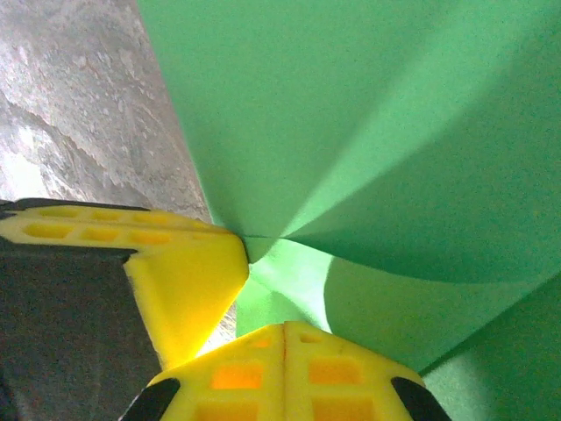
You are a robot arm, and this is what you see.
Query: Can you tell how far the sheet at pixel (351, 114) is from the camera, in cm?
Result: About 6.8 cm
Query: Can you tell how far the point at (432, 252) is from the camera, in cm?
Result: About 6.6 cm
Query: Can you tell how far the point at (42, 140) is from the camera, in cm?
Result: About 22.9 cm
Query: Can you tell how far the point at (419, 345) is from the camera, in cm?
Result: About 6.8 cm
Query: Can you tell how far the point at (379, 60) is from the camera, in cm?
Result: About 6.1 cm
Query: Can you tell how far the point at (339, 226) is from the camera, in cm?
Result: About 8.0 cm
